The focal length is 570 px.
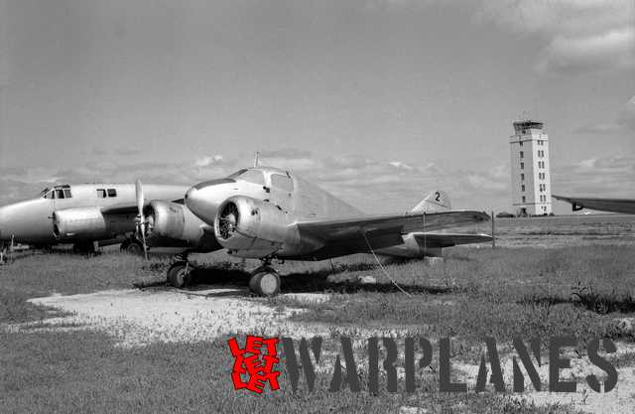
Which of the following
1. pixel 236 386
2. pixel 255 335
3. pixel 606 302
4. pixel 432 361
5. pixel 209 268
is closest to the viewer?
pixel 236 386

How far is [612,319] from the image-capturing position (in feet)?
28.1

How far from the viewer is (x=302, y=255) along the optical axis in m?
13.4

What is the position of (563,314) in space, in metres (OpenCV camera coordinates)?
(3.78, 1.65, 8.79)

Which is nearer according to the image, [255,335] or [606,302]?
[255,335]

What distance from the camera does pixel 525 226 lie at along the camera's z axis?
54000 millimetres

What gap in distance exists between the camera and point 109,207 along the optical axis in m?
22.7

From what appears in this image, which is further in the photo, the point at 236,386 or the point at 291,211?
the point at 291,211

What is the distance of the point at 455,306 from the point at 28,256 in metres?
19.1

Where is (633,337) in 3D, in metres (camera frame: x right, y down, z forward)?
(3.96, 1.63, 7.16)

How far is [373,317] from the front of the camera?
30.8ft

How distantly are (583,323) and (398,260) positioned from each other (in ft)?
33.1

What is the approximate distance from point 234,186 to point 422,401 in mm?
8510

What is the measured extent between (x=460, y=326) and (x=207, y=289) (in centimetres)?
801

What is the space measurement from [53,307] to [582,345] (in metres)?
9.84

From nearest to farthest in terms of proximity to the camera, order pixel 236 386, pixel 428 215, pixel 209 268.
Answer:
pixel 236 386 → pixel 428 215 → pixel 209 268

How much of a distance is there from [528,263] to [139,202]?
1104cm

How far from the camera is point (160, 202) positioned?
47.0 ft

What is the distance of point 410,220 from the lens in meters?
12.3

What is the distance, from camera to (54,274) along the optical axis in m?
17.3

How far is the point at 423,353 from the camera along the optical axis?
21.9 ft

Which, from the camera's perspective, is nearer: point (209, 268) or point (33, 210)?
point (209, 268)

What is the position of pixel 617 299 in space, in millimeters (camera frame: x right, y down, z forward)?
(5354, 1646, 10195)
